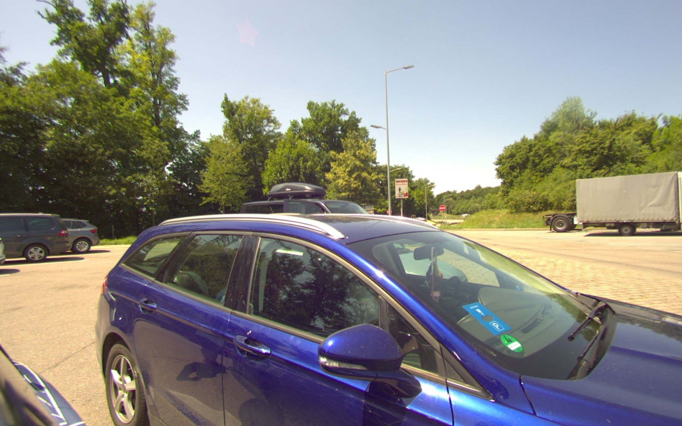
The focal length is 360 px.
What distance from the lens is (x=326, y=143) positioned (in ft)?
235

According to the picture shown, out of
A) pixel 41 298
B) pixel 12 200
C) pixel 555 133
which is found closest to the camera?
pixel 41 298

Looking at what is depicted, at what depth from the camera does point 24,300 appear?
6561 millimetres

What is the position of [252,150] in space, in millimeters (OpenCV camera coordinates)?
(-10953, -7482, 44558)

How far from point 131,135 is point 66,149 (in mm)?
5956

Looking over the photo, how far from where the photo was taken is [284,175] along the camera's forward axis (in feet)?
112

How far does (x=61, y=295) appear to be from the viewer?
7082 mm

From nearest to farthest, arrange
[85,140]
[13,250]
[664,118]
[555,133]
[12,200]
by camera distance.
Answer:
[13,250]
[12,200]
[85,140]
[664,118]
[555,133]

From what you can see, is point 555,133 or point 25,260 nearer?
point 25,260

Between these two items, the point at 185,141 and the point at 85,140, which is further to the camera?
the point at 185,141

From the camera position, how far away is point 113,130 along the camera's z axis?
25854mm

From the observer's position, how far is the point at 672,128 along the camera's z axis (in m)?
35.6

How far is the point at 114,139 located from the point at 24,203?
27.9 ft

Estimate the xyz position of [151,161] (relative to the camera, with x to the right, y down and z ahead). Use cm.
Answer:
(-1555, -414, 2937)

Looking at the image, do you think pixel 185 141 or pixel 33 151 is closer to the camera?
pixel 33 151

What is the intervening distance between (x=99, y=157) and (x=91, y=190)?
3561 millimetres

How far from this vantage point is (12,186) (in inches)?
825

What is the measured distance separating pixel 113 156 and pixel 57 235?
46.6 feet

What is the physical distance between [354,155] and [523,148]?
3156 centimetres

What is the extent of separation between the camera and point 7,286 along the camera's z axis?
795cm

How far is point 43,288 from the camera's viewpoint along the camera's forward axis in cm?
783

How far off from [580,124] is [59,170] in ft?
165

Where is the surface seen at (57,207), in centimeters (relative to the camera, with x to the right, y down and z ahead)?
(-2011, -36, 2515)
